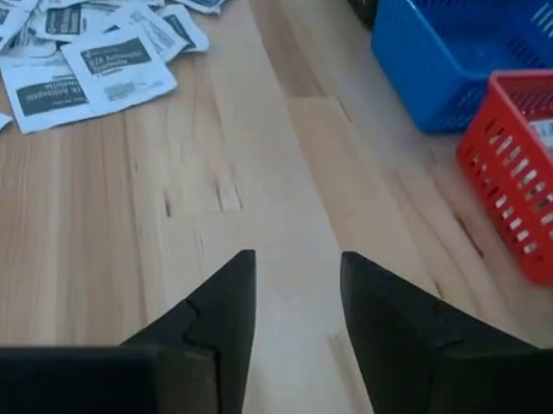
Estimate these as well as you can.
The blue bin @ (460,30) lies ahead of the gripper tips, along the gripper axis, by 24.7 centimetres.
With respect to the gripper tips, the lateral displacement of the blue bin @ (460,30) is 15.0 centimetres to the right.
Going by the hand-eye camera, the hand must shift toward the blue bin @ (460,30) up.
